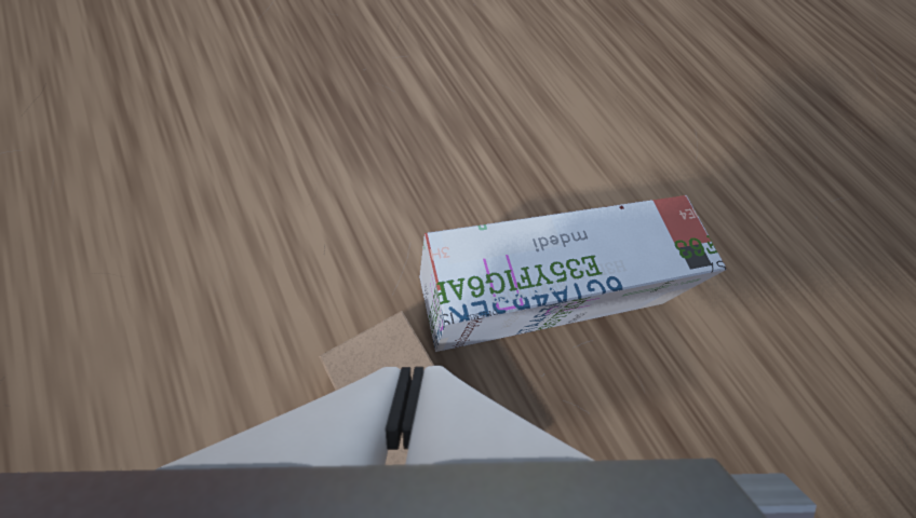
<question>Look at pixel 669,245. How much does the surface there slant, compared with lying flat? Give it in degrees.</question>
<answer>0 degrees</answer>
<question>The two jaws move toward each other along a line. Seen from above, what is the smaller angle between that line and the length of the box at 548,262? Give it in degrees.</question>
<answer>12 degrees</answer>
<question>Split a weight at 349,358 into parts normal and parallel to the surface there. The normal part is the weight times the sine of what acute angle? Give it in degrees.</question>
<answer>90 degrees</answer>
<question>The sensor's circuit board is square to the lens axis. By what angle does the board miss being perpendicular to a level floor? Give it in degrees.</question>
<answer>64 degrees</answer>
